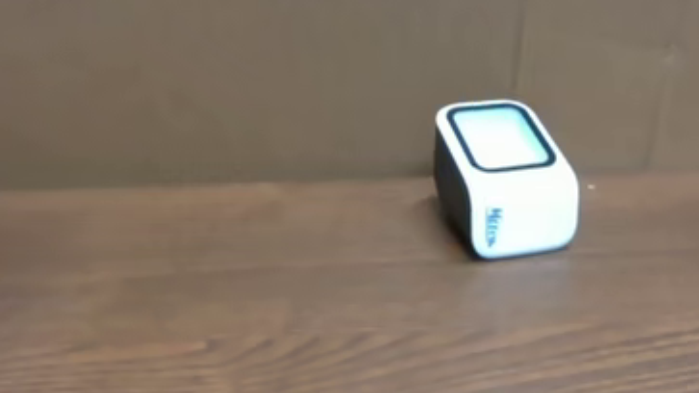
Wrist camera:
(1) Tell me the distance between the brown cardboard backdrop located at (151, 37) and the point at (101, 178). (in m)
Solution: Approx. 0.160 m.
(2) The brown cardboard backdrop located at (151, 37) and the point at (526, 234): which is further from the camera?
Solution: The brown cardboard backdrop located at (151, 37).
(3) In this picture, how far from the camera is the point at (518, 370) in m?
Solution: Approx. 0.361 m.
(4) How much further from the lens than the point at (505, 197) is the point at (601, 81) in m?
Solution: Approx. 0.141 m.
